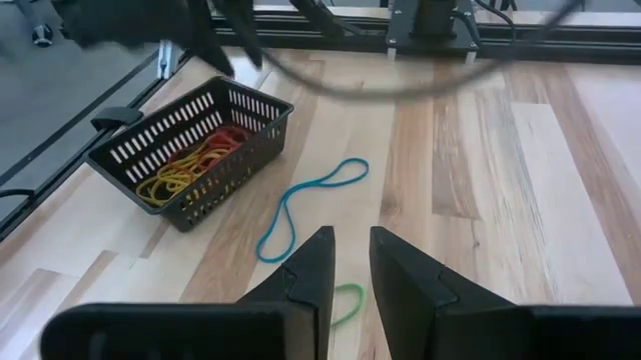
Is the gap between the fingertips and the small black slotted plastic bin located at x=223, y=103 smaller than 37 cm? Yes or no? Yes.
